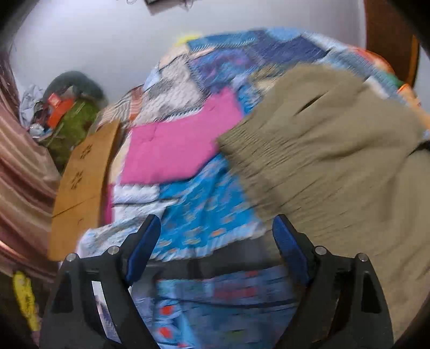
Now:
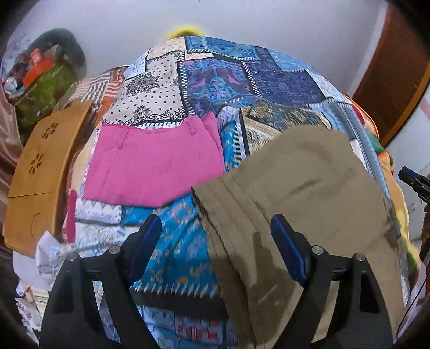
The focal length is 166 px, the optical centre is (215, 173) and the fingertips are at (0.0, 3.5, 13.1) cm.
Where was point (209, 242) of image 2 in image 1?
[239, 180]
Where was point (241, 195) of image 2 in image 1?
[259, 130]
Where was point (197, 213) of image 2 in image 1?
[227, 162]
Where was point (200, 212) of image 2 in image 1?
[228, 161]
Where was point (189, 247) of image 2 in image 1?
[223, 196]
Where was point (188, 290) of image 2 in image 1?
[224, 239]
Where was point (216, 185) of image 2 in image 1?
[235, 130]
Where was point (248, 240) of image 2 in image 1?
[271, 163]
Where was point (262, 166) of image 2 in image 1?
[274, 105]
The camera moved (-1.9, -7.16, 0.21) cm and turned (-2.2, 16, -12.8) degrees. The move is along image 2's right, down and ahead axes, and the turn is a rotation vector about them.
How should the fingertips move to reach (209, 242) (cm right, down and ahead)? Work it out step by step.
Match in image 1: (239, 180)
Lens distortion: small
Corrected for the turn = (239, 180) rotated by (2.2, -16, 12.8) degrees = (191, 174)
Parallax in y = 174 - 242 = -68 px
Pixels from centre = 174 - 173 = 1 px
Depth = (focal length * move down - pixels from centre * move ahead) / parallax = (166 * (-7.16) - 1 * 0.21) / (-68) = (-1188.56 - 0.21) / (-68) = -1188.77 / (-68) = 17.5 cm
Right of the camera ~ -0.8 cm
Down from the camera ~ 7.7 cm
From the fingertips = (right, down, depth) - fingertips = (-0.8, 7.7, 17.5) - (0.0, 3.5, 13.1) = (-0.8, 4.2, 4.4) cm
Between the fingers? no
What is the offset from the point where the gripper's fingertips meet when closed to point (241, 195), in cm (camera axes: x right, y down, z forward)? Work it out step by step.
Match in image 1: (259, 130)
Lens distortion: small
Corrected for the turn = (259, 130) rotated by (2.2, -16, 12.8) degrees = (221, 131)
Parallax in y = 131 - 195 = -64 px
Pixels from centre = 131 - 173 = -42 px
Depth = (focal length * move down - pixels from centre * move ahead) / parallax = (166 * (-7.16) - (-42) * 0.21) / (-64) = (-1188.56 - (-8.82)) / (-64) = -1179.74 / (-64) = 18.4 cm
Right of the camera = (x - centre x) * depth / focal length = (241 - 215) * 18.4 / 166 = 2.9 cm
Down from the camera = (y - centre y) * depth / focal length = (195 - 173) * 18.4 / 166 = 2.4 cm
From the fingertips = (right, down, depth) - fingertips = (2.9, 2.4, 18.4) - (0.0, 3.5, 13.1) = (2.9, -1.1, 5.3) cm
Between the fingers? no
